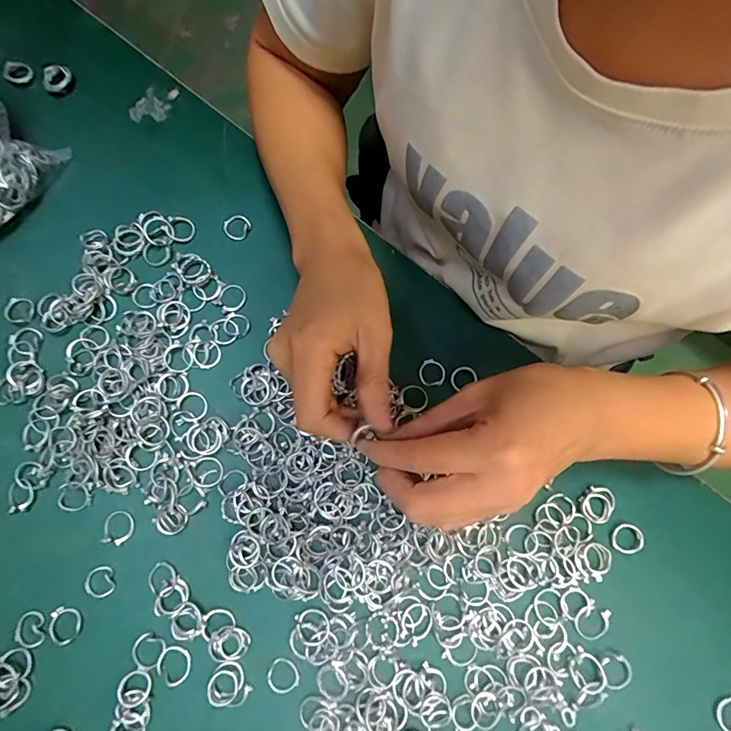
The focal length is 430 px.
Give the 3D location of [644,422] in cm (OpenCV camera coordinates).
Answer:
(15.1, 3.1, 23.4)

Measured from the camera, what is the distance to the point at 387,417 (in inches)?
8.73

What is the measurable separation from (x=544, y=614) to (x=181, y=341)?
0.328 metres

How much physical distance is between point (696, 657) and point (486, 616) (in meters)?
0.142

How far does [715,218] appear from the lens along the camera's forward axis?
18.0 centimetres

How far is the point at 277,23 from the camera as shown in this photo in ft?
0.963

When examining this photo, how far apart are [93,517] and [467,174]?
1.112 feet

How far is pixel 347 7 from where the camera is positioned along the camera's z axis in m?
0.249

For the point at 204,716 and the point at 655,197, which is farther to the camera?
the point at 204,716

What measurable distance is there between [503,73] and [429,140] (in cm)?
4.7

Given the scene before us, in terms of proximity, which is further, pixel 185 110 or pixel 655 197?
pixel 185 110

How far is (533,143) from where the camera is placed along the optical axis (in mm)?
212

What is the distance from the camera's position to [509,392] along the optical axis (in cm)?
20.2

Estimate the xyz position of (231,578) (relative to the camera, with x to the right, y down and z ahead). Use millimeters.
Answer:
(-94, 148, 301)

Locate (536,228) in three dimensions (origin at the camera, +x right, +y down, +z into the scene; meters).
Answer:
(0.089, -0.072, 0.225)

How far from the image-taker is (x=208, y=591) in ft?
0.989

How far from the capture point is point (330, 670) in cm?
28.8

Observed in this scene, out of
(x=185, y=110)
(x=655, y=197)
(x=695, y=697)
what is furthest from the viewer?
(x=185, y=110)

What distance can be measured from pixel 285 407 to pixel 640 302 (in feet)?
0.768

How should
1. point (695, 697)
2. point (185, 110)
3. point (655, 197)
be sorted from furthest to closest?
1. point (185, 110)
2. point (695, 697)
3. point (655, 197)

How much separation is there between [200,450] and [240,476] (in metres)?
0.035

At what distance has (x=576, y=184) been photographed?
0.682 ft

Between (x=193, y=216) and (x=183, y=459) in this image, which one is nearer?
(x=183, y=459)
